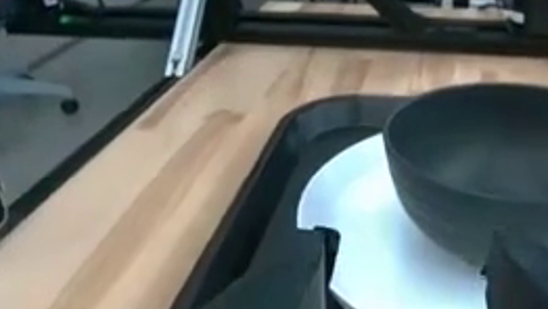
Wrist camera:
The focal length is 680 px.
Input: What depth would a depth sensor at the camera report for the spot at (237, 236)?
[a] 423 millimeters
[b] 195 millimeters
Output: a
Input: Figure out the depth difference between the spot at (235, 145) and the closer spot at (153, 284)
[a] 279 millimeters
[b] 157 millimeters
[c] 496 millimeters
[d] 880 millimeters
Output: b
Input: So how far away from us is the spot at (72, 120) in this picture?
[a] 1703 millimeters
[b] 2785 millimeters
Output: b
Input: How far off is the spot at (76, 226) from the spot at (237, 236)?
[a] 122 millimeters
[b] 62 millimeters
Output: a
